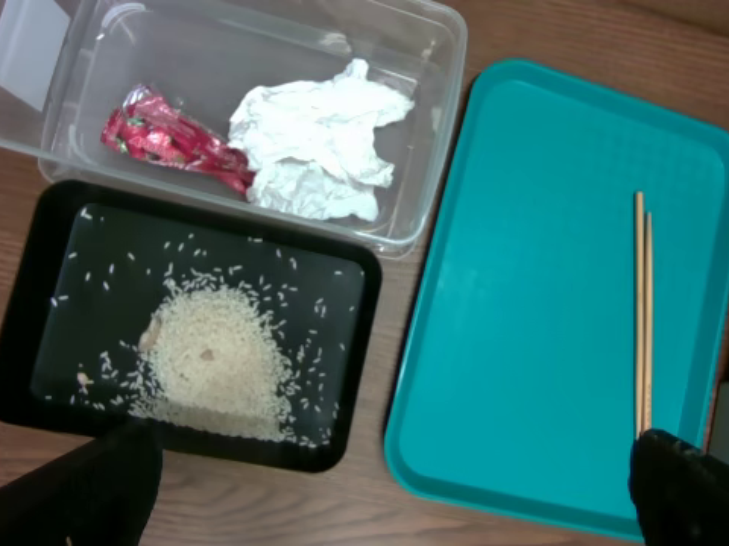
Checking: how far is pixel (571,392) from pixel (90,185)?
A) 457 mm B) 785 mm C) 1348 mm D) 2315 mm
A) 457 mm
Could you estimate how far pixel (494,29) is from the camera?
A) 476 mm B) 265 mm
A) 476 mm
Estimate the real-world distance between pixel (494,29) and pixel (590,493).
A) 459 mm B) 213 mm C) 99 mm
A) 459 mm
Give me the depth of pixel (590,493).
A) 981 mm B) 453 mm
B) 453 mm
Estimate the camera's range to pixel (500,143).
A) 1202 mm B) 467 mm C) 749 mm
B) 467 mm
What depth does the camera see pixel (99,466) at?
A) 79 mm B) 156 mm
A) 79 mm
